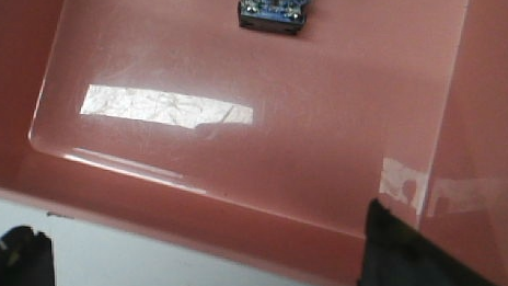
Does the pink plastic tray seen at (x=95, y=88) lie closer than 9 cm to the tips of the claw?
Nope.

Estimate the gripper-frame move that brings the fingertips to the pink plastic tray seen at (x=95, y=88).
Left 5.9 cm; down 2.1 cm; forward 18.7 cm.

